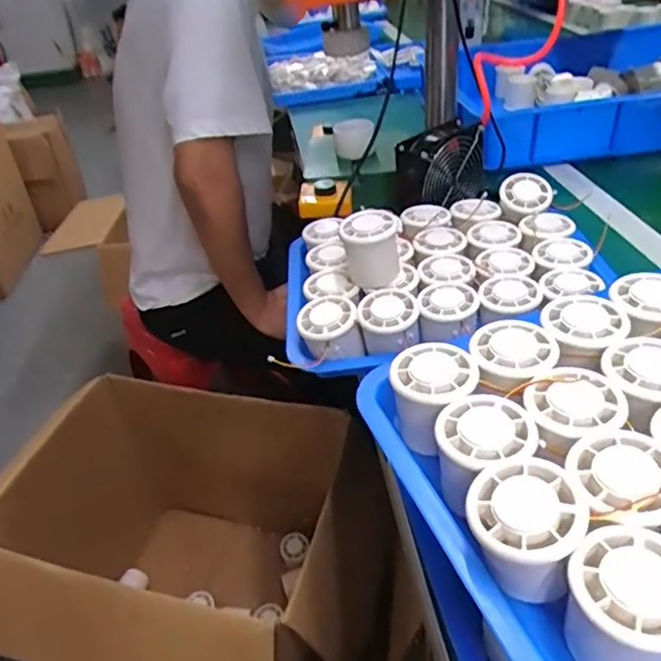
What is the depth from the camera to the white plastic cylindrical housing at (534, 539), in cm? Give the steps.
Opposite edges: (529, 457), (530, 603)
True size parallel to the image plane ≈ 7.6 cm
Size in pixels = √((530 − 529)² + (603 − 457)²) = 146 px
Focal length ≈ 590 px
Distance = focal length × true size ÷ size in pixels = 590 × 7.6 ÷ 146 = 30.7 cm
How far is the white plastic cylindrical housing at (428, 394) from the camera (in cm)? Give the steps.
Opposite edges: (433, 342), (433, 456)
True size parallel to the image plane ≈ 7.7 cm
Size in pixels = 456 − 342 = 114 px
Distance = focal length × true size ÷ size in pixels = 590 × 7.7 ÷ 114 = 39.9 cm
